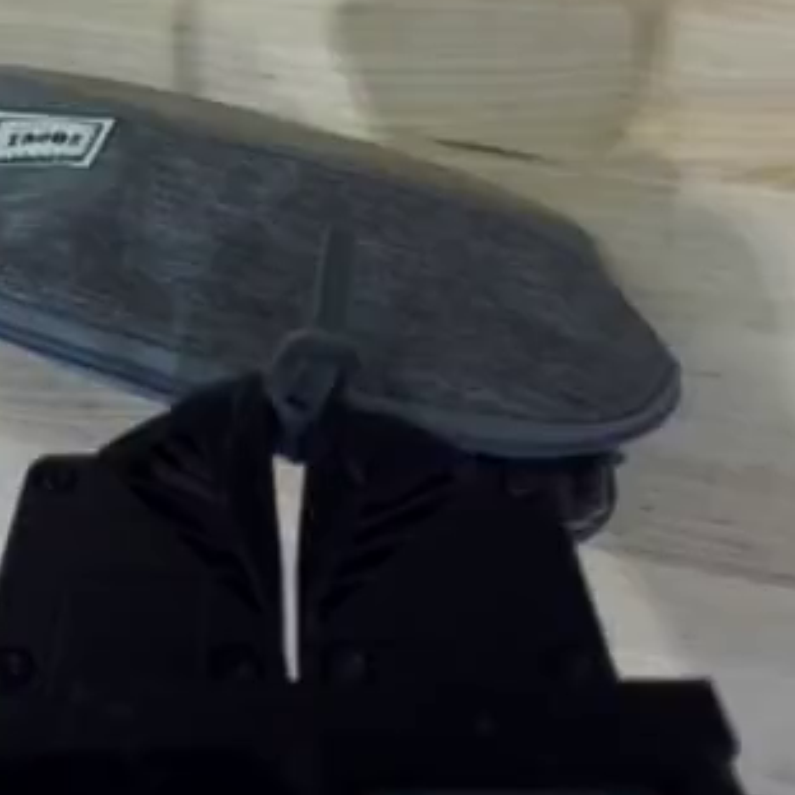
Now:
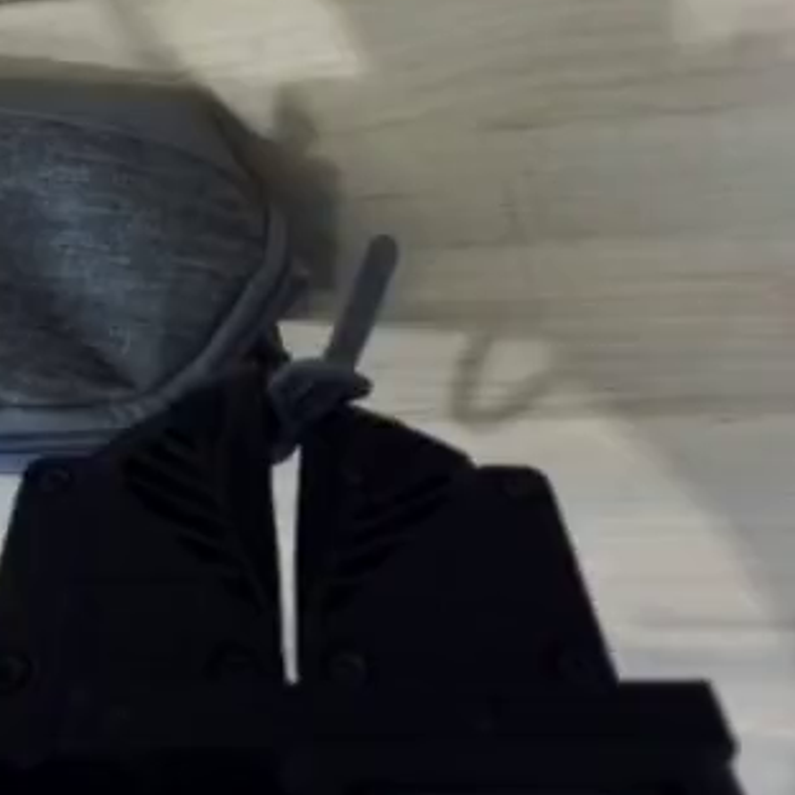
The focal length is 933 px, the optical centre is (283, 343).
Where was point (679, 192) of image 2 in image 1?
out of view
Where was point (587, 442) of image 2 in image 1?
[791, 611]
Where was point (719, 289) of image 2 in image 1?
out of view
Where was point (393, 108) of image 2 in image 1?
[754, 311]
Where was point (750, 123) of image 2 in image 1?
out of view
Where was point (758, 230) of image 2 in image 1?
out of view
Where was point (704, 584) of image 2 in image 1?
out of view
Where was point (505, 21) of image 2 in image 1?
out of view
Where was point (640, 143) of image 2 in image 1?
out of view
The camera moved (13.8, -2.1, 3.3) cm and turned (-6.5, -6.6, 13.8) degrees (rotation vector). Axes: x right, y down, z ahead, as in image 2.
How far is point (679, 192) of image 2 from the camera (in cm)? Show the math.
Same point in image 1: out of view, so can't triangulate
Estimated depth ≈ 23.0 cm
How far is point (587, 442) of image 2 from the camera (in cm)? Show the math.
Same point in image 1: (791, 611)
Lens distortion: small
With the camera's turn undone = (791, 611) rotated by (6.5, 6.6, -13.8) degrees = (969, 368)
Disparity in x = 969 - 587 = 382 px
Pixels from centre = 969 - 283 = 686 px
Depth = (focal length × move right - pixels from centre × move ahead) / disparity = (933 × 13.8 - 686 × 3.3) / 382 = (12875.4 - 2263.8) / 382 = 10611.6 / 382 = 27.8 cm
